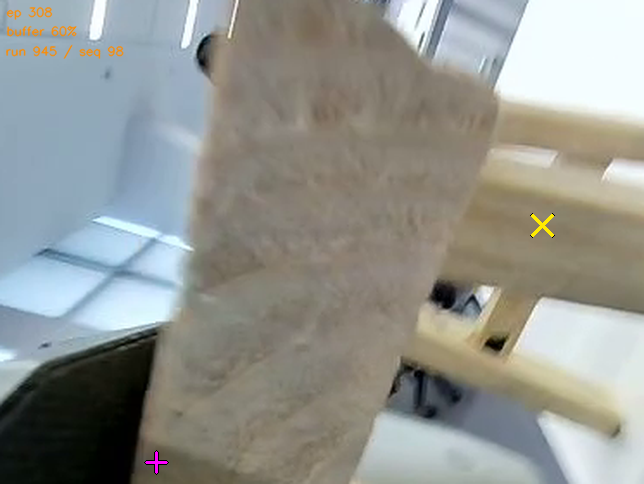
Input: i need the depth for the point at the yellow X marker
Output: Roughly 0.090 meters.
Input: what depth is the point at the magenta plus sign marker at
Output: 0.072 meters or so.
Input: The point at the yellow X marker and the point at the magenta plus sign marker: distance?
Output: The distance is about 0.072 meters.
